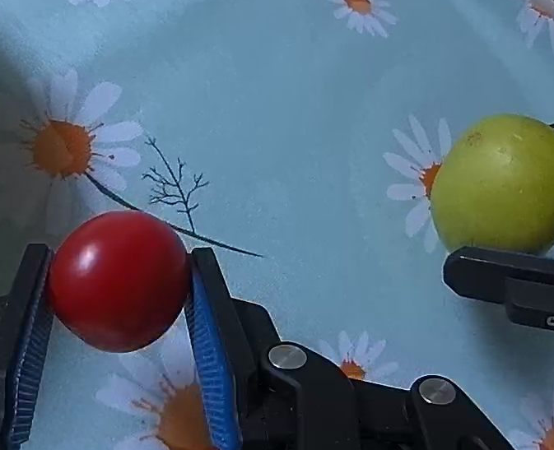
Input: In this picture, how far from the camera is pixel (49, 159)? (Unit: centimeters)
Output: 15.7
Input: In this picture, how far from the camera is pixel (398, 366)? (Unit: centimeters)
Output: 17.5
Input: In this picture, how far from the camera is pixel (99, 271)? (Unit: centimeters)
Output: 9.9
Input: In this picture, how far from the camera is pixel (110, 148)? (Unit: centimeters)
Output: 16.6
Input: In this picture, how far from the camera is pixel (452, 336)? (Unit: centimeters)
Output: 18.7
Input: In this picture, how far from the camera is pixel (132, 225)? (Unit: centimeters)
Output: 10.7
